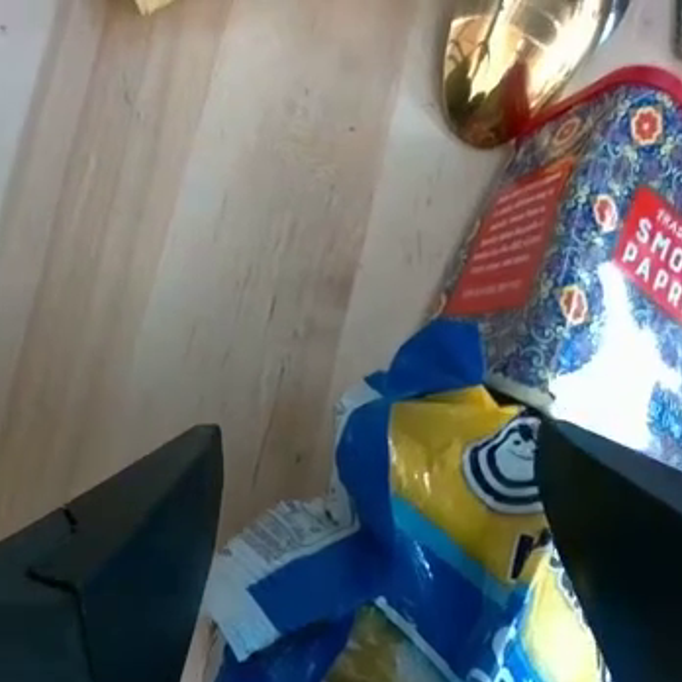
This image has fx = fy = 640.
Which side of the photo, top or bottom, should a crop start from so that the yellow-and-blue ramen soup packet at (465, 492) disappears before the gold spoon at (514, 49)?
bottom
If your eyes travel down the frame, which of the yellow-and-blue ramen soup packet at (465, 492) or the gold spoon at (514, 49) is the final one they meet?
the yellow-and-blue ramen soup packet
